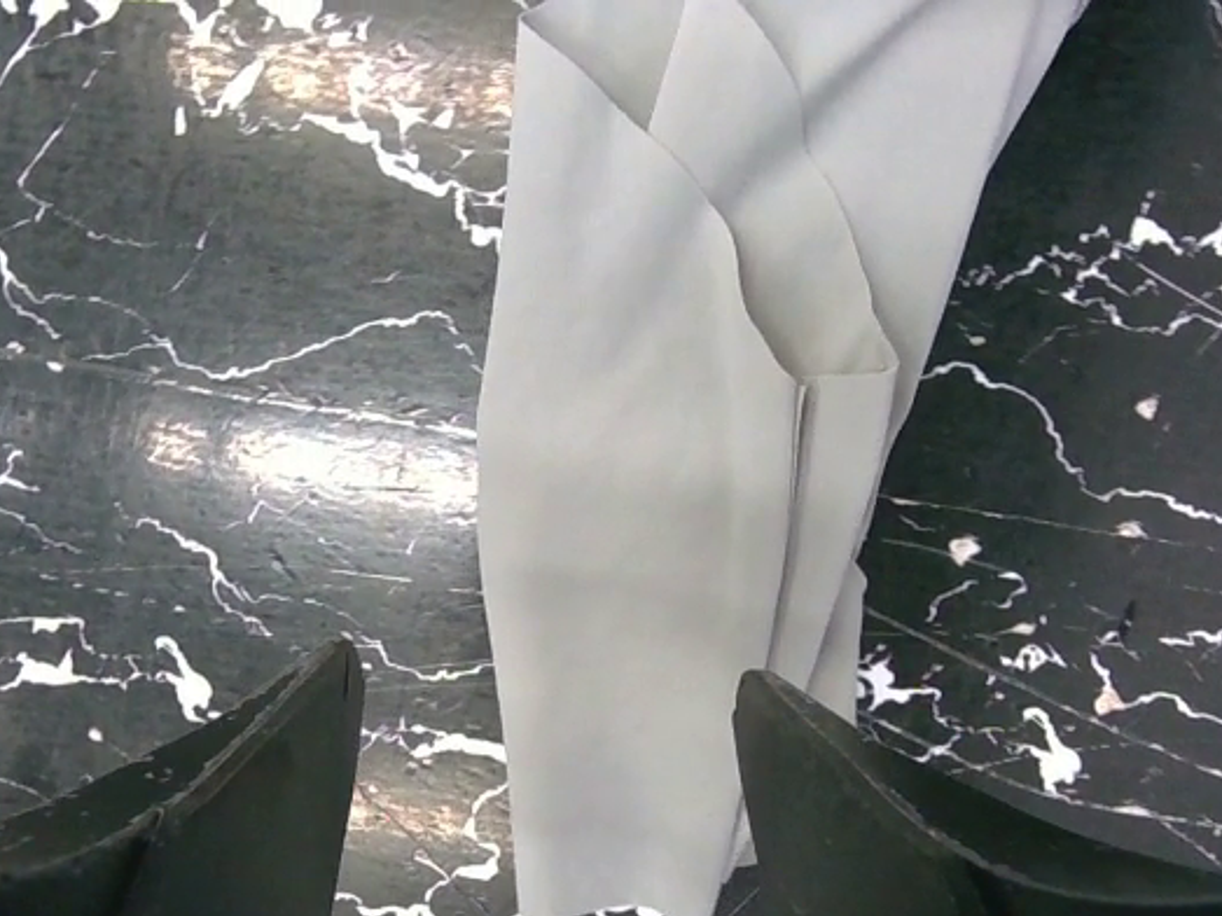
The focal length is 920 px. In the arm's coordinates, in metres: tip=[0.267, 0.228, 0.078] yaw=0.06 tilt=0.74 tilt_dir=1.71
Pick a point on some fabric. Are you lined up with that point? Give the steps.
Fabric: pixel (744, 176)
Where the gripper would land if lowered straight down: (561, 616)
Error right in the picture ≈ 0.040 m
Error up in the picture ≈ 0.098 m
Picture right, in the arm's axes = (cos(yaw), sin(yaw)) = (cos(0.06), sin(0.06)) = (0.998, 0.060)
Picture up, in the arm's axes = (-sin(yaw), cos(yaw)) = (-0.060, 0.998)
Move = error right × picture right + error up × picture up = 0.040 × (0.998, 0.060) + 0.098 × (-0.060, 0.998) = (0.034, 0.100) m
Goal = tip + move = (0.267, 0.228) + (0.034, 0.100) = (0.301, 0.328) m
Length of the move = √(0.034² + 0.100²) = 0.106 m
Lined up (within 0.02 m)? 0.106 ≥ 0.02, so no
